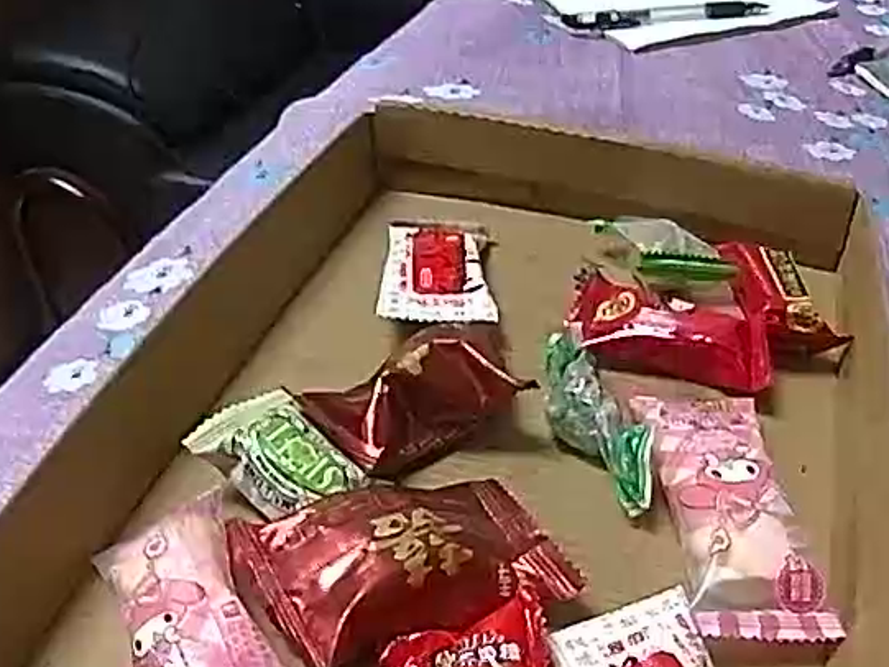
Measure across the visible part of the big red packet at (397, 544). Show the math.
Physical size: about 3.9 cm
Edge pixels: (379, 485), (425, 629)
Apparent size = sqrt((425 - 379)^2 + (629 - 485)^2) = 151 px
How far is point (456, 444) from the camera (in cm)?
29.6
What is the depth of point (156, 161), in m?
1.278
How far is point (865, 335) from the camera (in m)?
0.299
